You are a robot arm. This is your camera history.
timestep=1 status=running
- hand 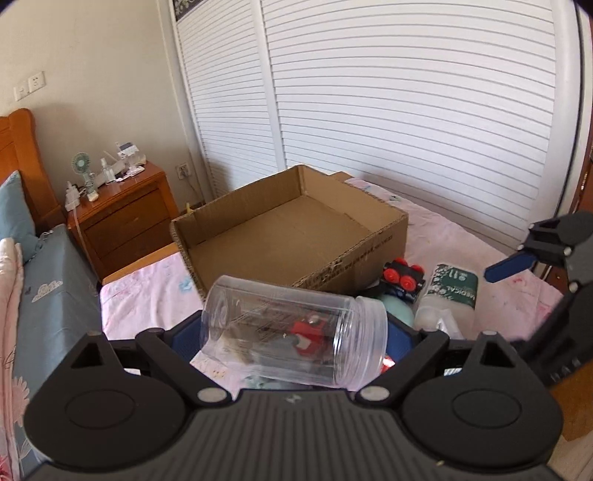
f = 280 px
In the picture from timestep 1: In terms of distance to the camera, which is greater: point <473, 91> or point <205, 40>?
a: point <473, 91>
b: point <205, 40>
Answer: b: point <205, 40>
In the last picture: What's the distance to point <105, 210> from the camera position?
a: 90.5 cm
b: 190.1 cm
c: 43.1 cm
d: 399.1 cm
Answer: a: 90.5 cm
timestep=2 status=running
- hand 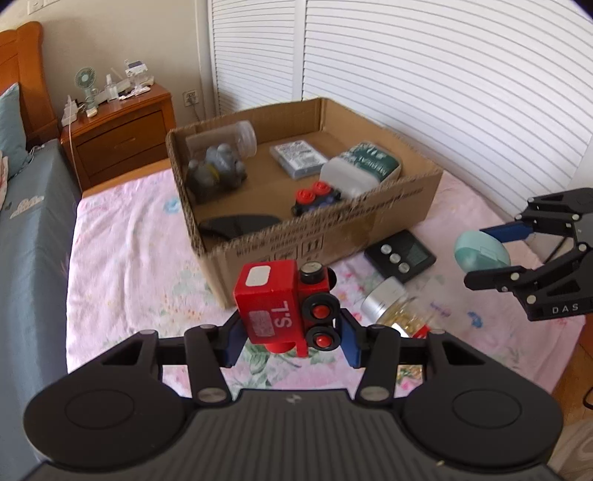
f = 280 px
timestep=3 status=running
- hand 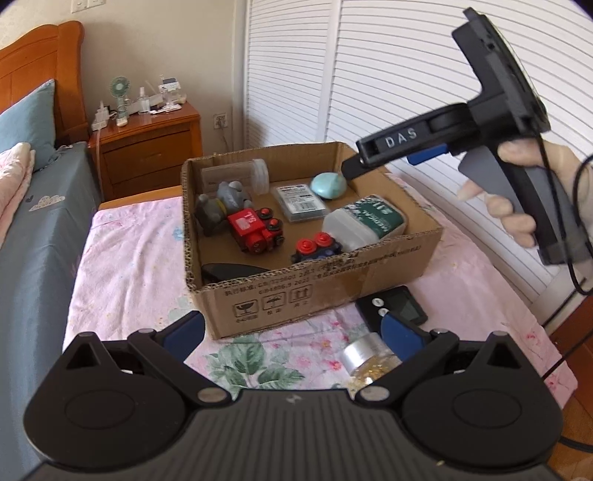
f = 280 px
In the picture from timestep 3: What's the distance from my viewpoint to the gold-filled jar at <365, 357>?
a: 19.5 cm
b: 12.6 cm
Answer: a: 19.5 cm
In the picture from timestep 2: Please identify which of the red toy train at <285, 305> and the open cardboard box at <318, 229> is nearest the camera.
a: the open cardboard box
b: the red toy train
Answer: b: the red toy train
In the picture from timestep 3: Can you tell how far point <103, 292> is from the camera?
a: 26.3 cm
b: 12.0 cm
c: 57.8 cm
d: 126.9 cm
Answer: a: 26.3 cm
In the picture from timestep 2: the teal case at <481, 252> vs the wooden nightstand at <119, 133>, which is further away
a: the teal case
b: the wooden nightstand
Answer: b: the wooden nightstand
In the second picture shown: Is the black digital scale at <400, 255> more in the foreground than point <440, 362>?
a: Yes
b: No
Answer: b: No
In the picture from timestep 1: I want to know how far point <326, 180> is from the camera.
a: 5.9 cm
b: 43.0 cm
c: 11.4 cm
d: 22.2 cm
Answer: b: 43.0 cm
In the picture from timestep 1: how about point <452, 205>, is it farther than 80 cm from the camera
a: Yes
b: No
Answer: b: No
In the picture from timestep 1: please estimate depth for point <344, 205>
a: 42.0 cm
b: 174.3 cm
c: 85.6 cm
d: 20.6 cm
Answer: a: 42.0 cm
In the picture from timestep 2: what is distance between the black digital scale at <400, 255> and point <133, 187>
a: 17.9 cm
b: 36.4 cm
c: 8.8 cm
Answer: b: 36.4 cm
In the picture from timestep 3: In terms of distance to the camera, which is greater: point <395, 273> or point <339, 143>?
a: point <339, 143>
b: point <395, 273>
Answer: a: point <339, 143>
